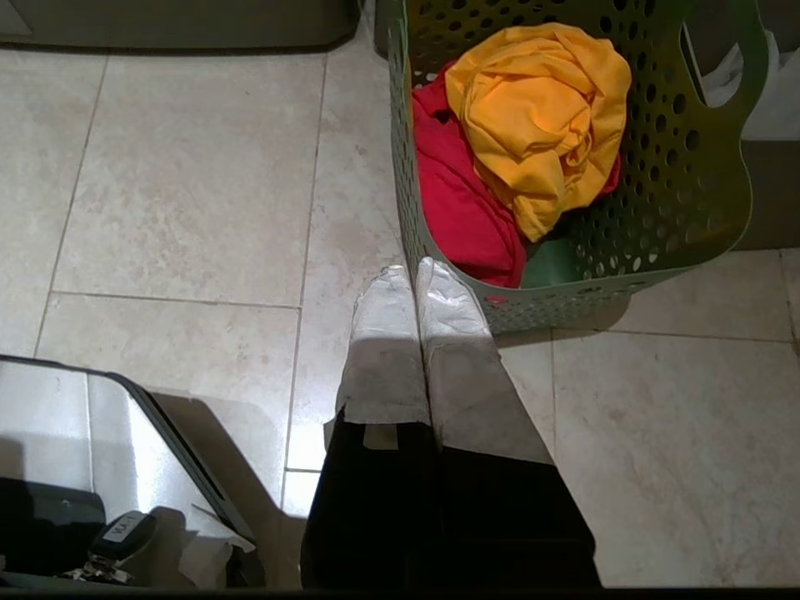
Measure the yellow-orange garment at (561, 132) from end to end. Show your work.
Real size ≈ 21.8 cm
Edge pixels: (493, 35), (601, 188)
Size in the image = √((601 − 493)² + (188 − 35)²) = 187 px
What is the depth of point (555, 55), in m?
0.563
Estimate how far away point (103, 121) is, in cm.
79.5
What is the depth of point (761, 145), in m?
0.474
